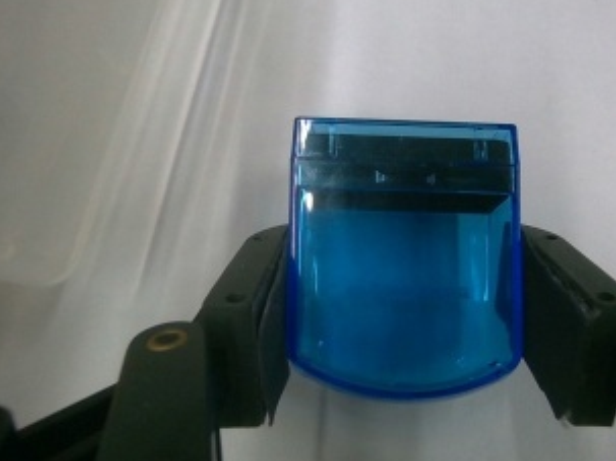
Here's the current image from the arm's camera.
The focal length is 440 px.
Input: Point to the small translucent blue box, then give the depth in centimetres.
Output: x=405, y=283, 8.0 cm
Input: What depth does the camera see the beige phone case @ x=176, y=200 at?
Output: There isn't a beige phone case in this view.
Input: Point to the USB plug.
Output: I don't see the USB plug anywhere in the frame.
